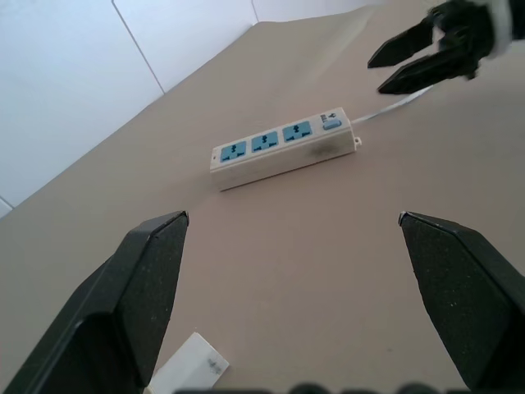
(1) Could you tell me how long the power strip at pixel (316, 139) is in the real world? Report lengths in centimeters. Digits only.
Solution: 17.5
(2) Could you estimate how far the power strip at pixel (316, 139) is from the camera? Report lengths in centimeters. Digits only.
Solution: 37.7
